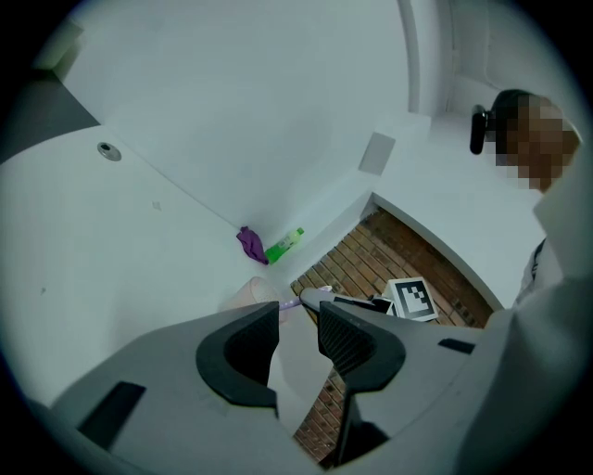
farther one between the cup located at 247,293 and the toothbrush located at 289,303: the toothbrush
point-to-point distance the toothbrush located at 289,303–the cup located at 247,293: 6.7cm
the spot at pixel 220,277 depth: 26.2cm
